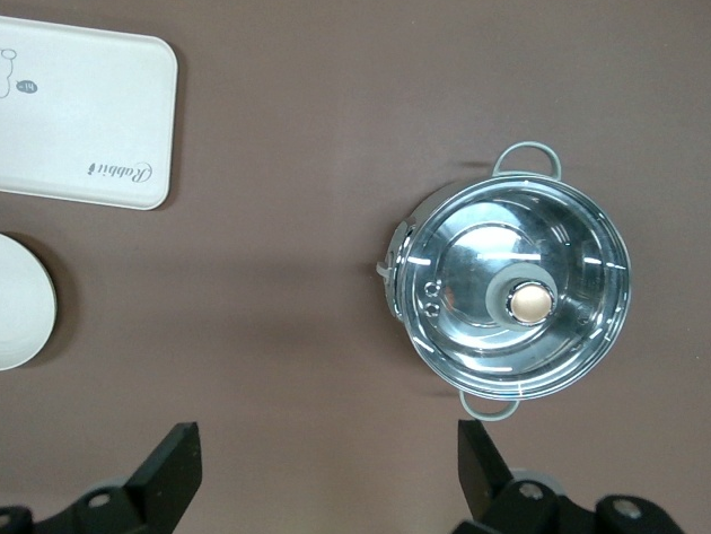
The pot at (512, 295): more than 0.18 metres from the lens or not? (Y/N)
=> Y
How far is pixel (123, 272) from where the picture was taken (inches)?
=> 23.9 inches
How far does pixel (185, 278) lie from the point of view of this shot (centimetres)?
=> 60.6 centimetres
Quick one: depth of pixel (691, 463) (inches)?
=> 24.1 inches
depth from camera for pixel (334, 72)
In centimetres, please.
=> 56.0 centimetres
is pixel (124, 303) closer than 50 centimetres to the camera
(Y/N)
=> N
